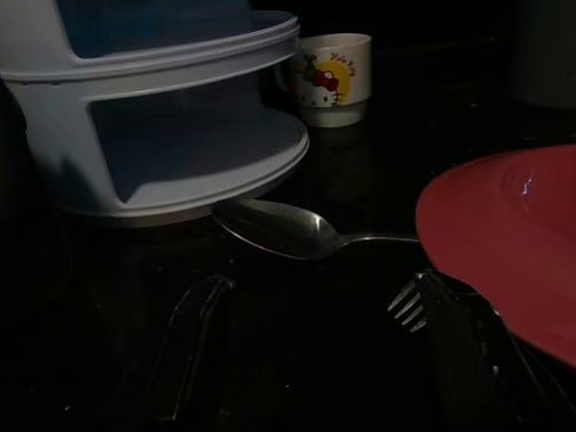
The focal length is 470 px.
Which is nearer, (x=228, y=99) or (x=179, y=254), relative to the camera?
(x=179, y=254)

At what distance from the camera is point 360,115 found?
1.551 feet

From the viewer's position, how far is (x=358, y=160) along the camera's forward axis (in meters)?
0.393

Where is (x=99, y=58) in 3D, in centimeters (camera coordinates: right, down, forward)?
(-11.1, -9.3, 27.1)

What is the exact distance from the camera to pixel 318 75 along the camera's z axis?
1.447ft

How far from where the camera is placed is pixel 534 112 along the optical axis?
0.460 metres

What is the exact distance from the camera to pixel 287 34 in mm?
336

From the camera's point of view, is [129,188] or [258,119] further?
[258,119]

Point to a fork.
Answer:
[416,301]

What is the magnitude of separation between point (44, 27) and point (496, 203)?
10.45 inches

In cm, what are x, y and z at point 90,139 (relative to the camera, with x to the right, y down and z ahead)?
(-12.6, -4.9, 29.5)

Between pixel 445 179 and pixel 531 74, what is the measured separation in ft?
0.845

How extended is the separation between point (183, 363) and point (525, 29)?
0.493 m

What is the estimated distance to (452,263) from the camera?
0.687 ft

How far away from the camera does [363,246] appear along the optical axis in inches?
9.49

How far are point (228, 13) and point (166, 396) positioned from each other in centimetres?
42.5

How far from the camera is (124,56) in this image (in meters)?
0.273

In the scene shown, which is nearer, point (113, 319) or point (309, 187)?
point (113, 319)
